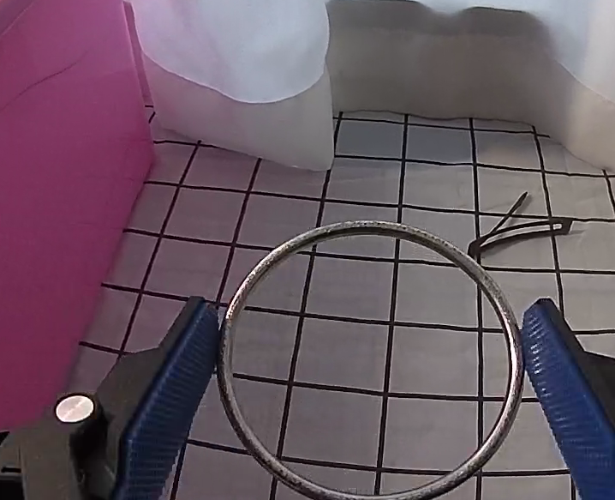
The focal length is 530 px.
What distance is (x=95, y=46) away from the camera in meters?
0.23

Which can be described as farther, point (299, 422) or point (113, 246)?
point (113, 246)

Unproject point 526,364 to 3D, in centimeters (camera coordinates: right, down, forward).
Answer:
(4.9, 2.7, 11.0)

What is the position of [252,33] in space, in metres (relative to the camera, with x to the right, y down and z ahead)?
(-0.029, -0.105, 0.244)

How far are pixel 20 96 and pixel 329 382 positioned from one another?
0.19m

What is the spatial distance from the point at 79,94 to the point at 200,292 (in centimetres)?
12.4

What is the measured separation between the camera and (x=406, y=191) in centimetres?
31.9

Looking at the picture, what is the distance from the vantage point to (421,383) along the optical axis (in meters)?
0.25

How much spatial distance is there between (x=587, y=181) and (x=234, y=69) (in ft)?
0.78

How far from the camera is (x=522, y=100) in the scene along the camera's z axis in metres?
0.33

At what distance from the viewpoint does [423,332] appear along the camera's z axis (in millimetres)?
268

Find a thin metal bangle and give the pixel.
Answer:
(369,364)

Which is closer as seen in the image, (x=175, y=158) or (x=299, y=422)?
(x=299, y=422)

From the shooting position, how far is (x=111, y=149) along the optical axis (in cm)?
27.7

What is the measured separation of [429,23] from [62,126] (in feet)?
0.74

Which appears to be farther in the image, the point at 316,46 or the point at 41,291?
the point at 316,46

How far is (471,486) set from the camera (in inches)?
8.70

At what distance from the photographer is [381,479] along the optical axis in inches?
9.00
